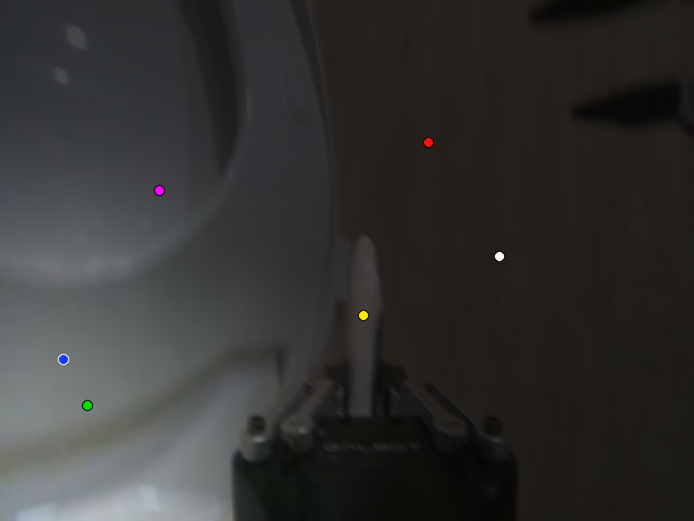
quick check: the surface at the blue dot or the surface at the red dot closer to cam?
the surface at the blue dot
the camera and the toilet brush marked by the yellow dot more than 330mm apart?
no
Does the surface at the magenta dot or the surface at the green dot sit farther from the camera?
the surface at the magenta dot
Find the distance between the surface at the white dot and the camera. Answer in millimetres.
516mm
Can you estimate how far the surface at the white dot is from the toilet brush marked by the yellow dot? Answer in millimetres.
382mm
